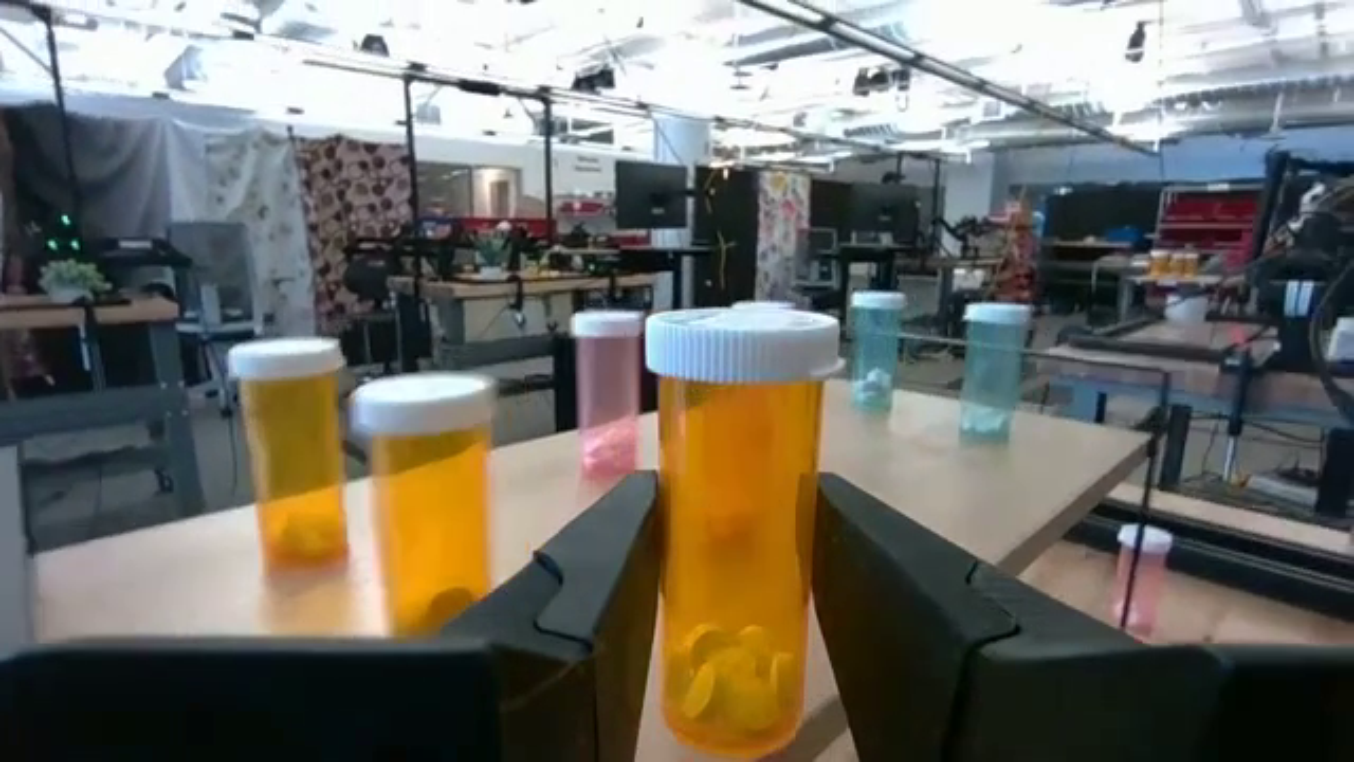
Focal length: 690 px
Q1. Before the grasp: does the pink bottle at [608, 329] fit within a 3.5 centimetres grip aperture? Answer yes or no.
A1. Yes

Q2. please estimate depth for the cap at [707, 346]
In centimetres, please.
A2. 8.8 centimetres

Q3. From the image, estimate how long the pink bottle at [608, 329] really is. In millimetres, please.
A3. 62 millimetres

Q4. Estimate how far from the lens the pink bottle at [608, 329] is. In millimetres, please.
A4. 254 millimetres

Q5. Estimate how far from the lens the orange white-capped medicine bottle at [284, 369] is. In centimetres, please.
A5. 17.8 centimetres

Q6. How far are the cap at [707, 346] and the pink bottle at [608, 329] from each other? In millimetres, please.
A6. 170 millimetres

